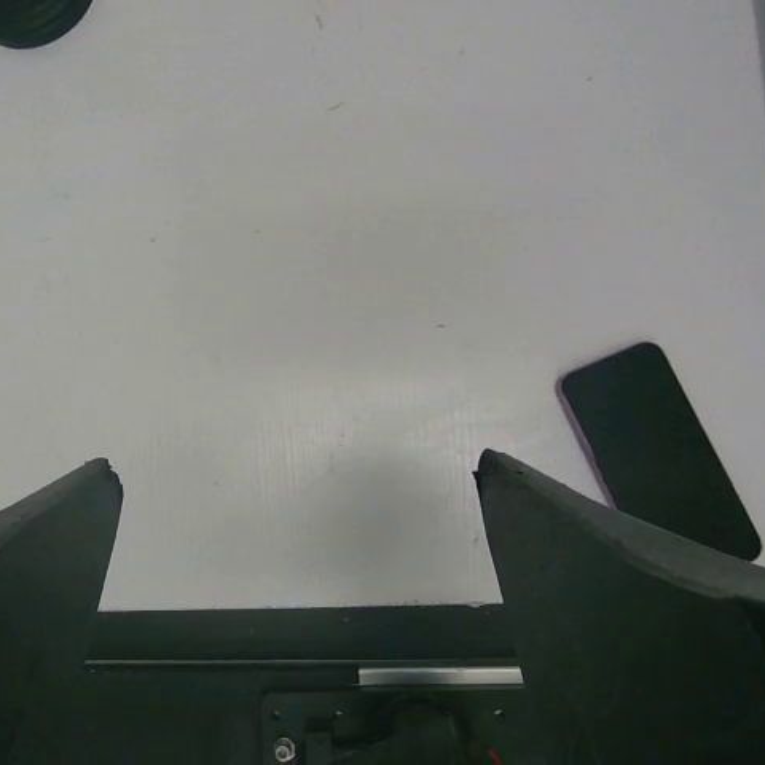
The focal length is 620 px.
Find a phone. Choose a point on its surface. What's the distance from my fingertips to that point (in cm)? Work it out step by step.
Where the fingertips would meet: at (297, 464), depth ≈ 14.9 cm
Phone: at (657, 462), depth ≈ 38.4 cm
Forward = object depth − fingertip depth = 38.4 − 14.9 = 23.5 cm
Right of the fingertips ≈ 22.2 cm
Down from the fingertips ≈ 2.7 cm
Total distance = √(forward² + right² + down²) = √(23.5² + 22.2² + 2.7²) = 32.4 cm
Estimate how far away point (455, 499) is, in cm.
40.4
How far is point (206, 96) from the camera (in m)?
0.452
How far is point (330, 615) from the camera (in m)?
0.407
